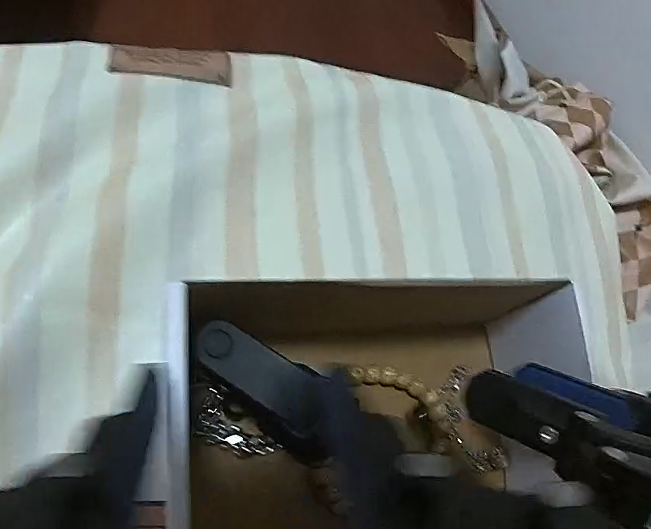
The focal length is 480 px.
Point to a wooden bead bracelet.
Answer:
(400, 384)

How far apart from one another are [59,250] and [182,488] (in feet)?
0.42

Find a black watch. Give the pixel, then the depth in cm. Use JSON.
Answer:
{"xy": [260, 384], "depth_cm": 15.8}

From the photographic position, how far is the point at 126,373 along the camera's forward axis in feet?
0.61

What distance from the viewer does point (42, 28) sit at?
74.7cm

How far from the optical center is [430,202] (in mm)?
279

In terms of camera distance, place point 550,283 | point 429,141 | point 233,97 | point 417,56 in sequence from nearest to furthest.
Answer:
point 550,283
point 233,97
point 429,141
point 417,56

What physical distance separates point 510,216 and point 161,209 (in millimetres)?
219

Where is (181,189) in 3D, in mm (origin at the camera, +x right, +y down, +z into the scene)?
(-70, -37, 224)

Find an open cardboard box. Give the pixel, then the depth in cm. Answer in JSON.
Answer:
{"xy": [181, 500], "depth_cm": 11.8}

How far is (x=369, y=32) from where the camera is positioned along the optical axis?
40.75 inches

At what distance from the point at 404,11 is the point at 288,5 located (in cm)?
33.7

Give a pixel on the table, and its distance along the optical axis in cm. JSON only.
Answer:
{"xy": [5, 191], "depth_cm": 19.1}

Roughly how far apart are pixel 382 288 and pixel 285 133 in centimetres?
12.8

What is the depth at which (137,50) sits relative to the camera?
25.1 centimetres

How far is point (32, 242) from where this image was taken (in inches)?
7.38

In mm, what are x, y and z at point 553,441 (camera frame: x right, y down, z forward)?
(75, 56, 133)

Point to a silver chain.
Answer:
(230, 435)

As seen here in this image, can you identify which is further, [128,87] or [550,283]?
[128,87]

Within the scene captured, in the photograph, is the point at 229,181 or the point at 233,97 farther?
the point at 233,97

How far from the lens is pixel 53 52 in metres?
0.23

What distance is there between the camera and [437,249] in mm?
269
